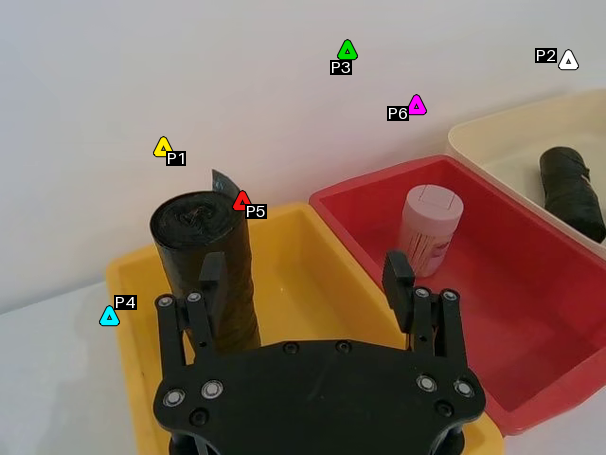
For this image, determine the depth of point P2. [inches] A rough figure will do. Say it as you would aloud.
twenty-one inches
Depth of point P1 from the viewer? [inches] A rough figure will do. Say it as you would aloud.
thirteen inches
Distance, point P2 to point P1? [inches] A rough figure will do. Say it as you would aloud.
twenty-two inches
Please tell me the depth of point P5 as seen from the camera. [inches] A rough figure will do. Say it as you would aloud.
eight inches
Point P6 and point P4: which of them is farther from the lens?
point P6
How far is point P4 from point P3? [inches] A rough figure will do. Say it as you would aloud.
thirteen inches
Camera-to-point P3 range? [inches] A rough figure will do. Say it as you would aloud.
fourteen inches
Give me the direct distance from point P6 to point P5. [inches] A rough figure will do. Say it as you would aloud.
twelve inches
